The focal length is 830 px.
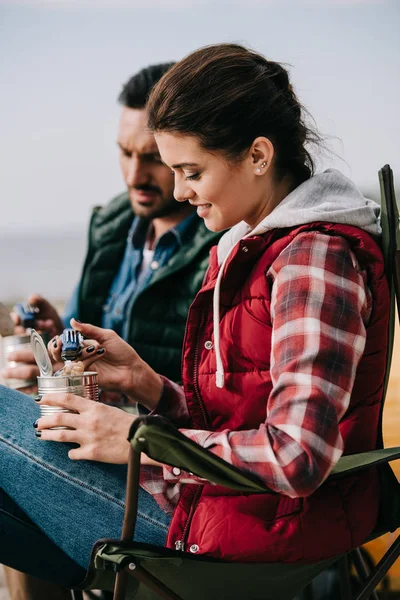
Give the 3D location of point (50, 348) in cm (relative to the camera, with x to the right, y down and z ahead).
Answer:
(-30, 10, 168)

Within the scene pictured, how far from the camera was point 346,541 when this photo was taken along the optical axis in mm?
1319

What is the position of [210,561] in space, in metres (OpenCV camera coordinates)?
(0.02, 0.40, 1.25)

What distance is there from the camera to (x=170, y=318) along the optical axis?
2539mm

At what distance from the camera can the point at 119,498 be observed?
1444 millimetres

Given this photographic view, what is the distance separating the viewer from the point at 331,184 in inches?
57.5

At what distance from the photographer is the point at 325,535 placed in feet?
4.24

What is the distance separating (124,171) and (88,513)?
5.09ft

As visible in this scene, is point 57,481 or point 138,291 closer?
point 57,481

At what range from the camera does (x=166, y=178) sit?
2.69 m

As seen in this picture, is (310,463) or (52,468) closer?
(310,463)

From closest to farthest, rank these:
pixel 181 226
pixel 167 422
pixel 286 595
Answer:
pixel 167 422
pixel 286 595
pixel 181 226

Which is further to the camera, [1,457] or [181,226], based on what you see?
[181,226]

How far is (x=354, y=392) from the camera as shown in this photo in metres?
1.35

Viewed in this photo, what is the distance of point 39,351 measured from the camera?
4.67 feet

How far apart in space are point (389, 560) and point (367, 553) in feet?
3.16

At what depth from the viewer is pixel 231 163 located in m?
1.44

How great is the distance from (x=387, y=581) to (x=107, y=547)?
141 cm

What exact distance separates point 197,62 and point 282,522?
2.60 feet

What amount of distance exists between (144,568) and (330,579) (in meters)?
1.08

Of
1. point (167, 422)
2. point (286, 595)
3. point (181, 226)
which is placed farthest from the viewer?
point (181, 226)

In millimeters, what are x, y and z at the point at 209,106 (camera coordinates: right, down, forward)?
(16, -328, 1406)

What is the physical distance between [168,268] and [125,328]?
25 cm
